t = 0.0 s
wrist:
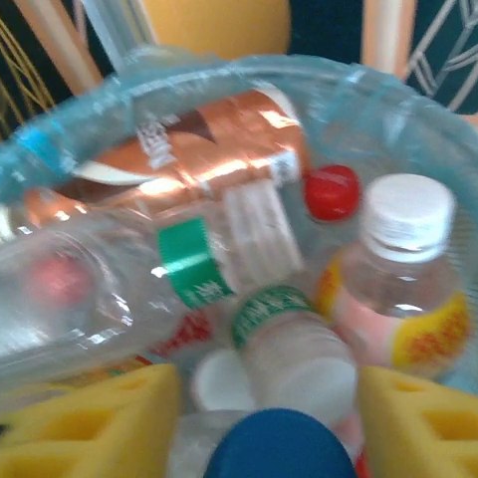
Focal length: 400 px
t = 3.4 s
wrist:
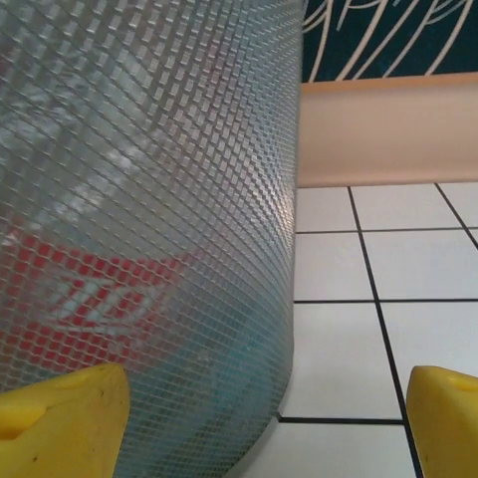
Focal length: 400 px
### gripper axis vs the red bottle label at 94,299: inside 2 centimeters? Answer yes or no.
No

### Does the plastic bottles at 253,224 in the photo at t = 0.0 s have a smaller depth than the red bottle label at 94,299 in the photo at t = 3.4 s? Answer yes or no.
No

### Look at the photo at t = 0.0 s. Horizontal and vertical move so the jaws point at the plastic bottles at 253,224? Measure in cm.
Left 0.5 centimeters; up 1.4 centimeters

